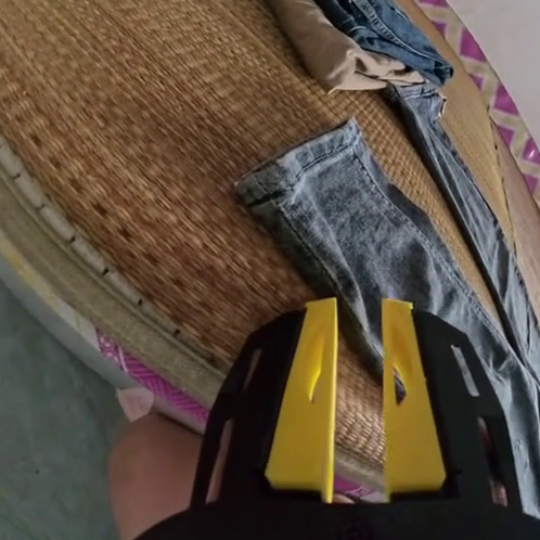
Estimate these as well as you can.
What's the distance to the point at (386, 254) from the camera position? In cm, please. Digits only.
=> 26.4
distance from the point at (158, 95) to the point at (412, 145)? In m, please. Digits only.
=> 0.357
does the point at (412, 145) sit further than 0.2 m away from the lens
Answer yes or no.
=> yes
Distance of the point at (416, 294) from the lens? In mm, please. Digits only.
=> 267
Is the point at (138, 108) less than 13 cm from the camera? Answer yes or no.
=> no
